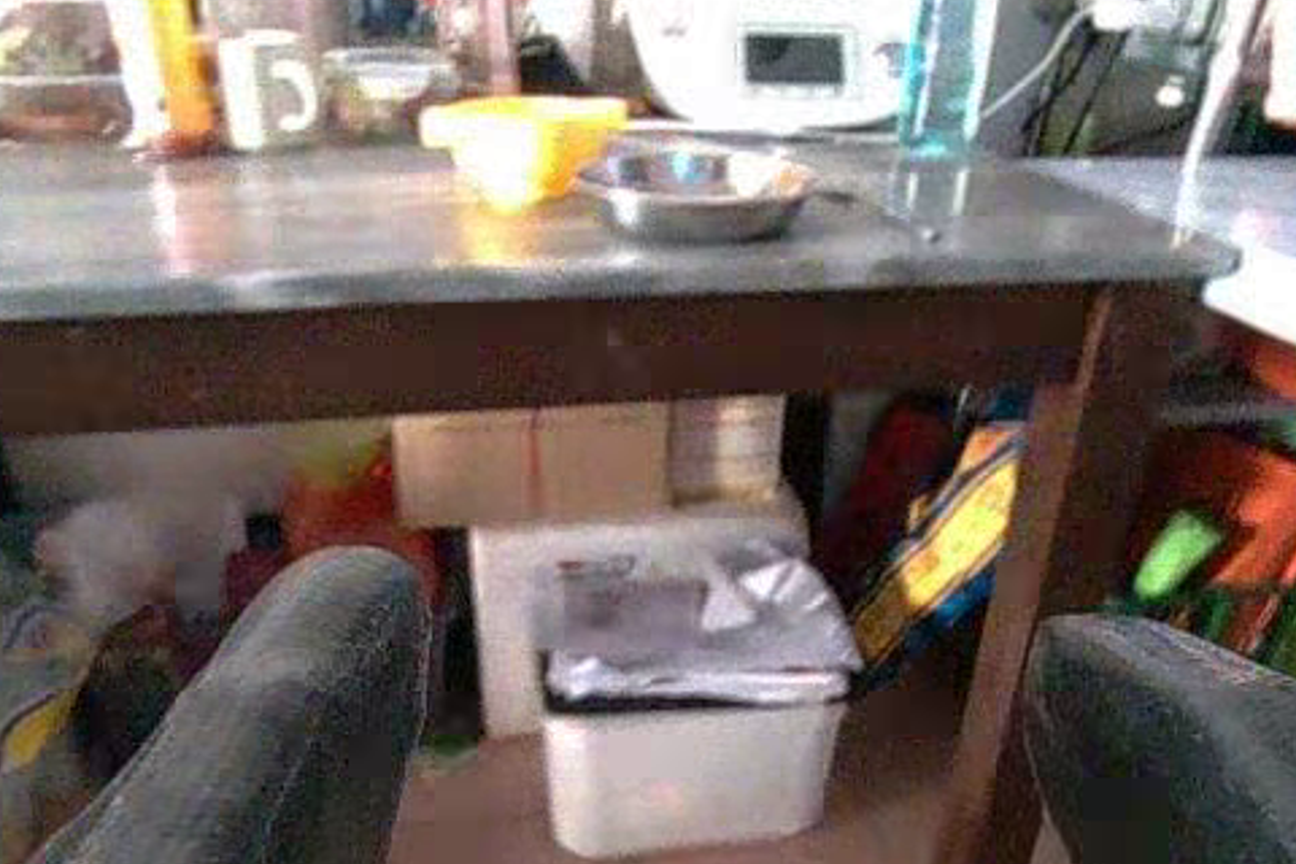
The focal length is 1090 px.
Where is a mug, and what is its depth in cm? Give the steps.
Location: (268, 82)
Edges: (225, 95), (316, 82)
Size in the image = sqrt((316 - 225)^2 + (95 - 82)^2) = 92 px
Actual size ≈ 7.1 cm
Depth = focal length * actual size / size in the image = 1090 * 7.1 / 92 = 84.1 cm
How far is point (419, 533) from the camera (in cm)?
125.0
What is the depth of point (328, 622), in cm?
8.6
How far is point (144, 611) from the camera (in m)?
1.220
